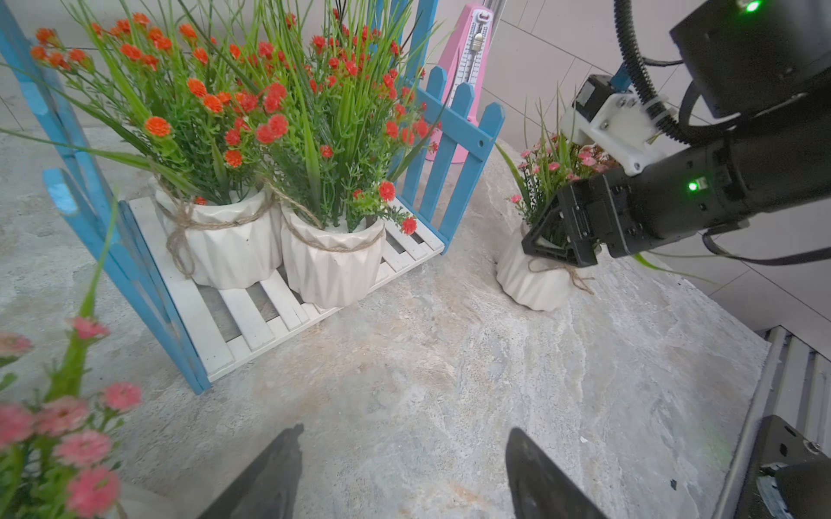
my fingertips and the pink plant at (82, 449): how far apart? Tell me briefly.
Answer:
Roughly 87 millimetres.
